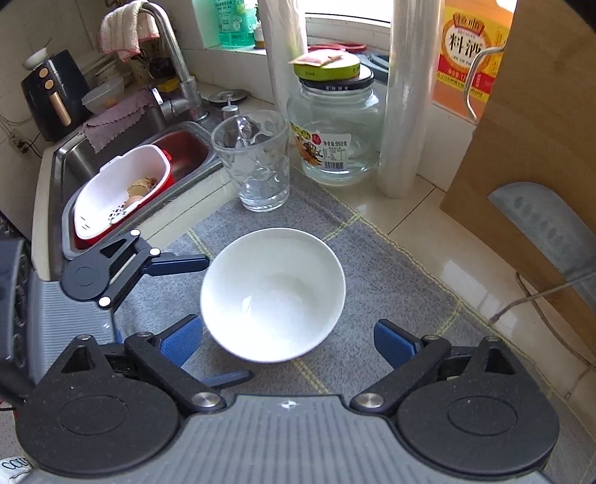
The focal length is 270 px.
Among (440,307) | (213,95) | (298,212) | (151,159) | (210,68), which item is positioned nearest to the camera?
(440,307)

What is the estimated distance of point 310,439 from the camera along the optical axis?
0.138 ft

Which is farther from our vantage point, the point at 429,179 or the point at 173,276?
the point at 429,179

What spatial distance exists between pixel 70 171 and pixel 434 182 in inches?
34.19

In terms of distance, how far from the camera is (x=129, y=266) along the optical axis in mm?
186

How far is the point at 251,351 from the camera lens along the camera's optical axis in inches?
7.06

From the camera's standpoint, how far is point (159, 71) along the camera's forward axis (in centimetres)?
61.8

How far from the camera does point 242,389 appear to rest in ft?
0.672

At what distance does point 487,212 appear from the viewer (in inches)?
7.28

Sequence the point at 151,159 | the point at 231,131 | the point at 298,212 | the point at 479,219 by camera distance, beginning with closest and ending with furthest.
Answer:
the point at 479,219 → the point at 231,131 → the point at 298,212 → the point at 151,159

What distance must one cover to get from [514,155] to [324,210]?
204 mm

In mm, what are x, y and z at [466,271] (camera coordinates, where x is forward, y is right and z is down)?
(241, 181, 19)

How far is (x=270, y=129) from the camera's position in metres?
0.274

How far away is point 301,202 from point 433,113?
0.186 metres

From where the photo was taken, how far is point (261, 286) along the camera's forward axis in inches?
9.62

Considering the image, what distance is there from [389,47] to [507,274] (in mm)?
361

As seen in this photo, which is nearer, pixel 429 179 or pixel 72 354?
pixel 72 354

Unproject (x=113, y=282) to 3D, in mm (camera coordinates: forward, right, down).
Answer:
(172, -127, 21)

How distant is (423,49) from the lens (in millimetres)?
163

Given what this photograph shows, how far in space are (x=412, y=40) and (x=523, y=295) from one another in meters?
0.272

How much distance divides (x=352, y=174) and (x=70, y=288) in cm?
30.9

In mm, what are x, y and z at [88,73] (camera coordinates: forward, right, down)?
(725, -822, -741)

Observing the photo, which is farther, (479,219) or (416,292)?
(416,292)
